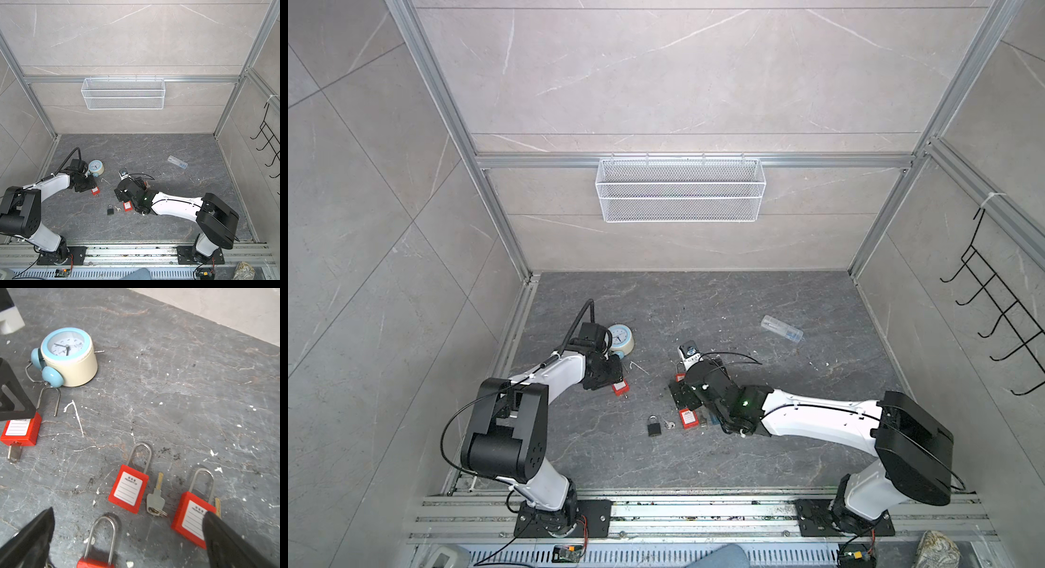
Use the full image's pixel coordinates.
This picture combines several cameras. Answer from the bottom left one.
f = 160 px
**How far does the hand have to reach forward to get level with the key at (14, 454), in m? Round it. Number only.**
0.11

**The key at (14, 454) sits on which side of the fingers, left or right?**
left

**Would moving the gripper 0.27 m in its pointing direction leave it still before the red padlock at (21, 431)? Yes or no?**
No

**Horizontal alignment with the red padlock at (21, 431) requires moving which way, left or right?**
left

